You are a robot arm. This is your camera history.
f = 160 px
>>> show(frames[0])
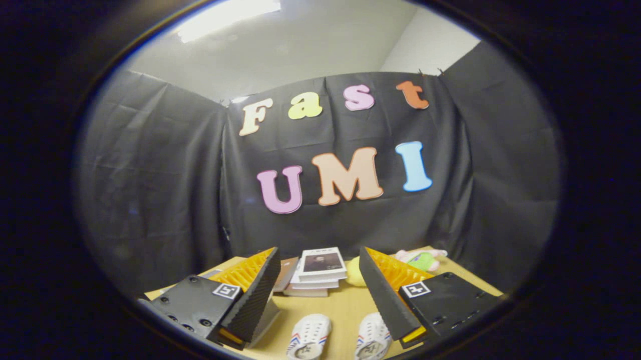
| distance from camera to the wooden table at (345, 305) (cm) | 38.5 |
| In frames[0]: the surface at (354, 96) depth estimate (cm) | 104.0 |
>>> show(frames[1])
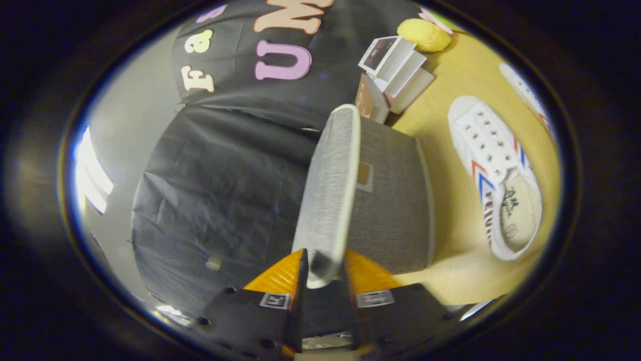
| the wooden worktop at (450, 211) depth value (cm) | 19.4 |
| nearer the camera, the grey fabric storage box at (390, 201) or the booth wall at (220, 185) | grey fabric storage box |
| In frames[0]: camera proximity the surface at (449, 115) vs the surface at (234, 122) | surface at (449, 115) |
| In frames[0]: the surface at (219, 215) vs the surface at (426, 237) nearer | surface at (426, 237) |
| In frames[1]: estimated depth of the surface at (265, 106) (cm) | 100.9 |
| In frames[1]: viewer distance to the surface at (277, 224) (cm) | 89.5 |
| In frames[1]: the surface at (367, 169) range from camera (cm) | 21.1 |
